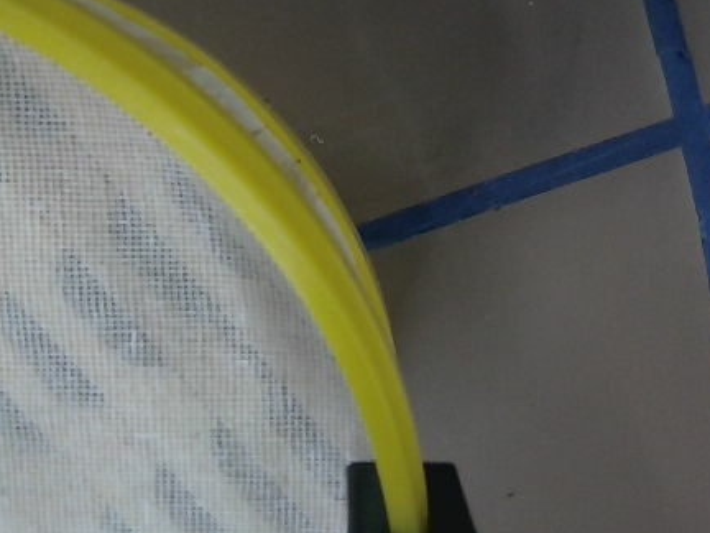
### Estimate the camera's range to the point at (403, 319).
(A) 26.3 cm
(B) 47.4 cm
(A)

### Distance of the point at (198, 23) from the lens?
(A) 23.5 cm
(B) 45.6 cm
(A)

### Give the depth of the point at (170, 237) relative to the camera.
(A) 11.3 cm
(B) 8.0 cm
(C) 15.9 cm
(C)

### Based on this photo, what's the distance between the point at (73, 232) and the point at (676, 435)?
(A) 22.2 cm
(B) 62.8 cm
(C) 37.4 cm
(A)

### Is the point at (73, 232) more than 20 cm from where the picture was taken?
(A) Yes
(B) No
(B)

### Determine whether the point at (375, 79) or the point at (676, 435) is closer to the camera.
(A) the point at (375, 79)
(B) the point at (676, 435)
(A)

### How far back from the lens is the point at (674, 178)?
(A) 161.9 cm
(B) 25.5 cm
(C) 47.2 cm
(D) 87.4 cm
(B)

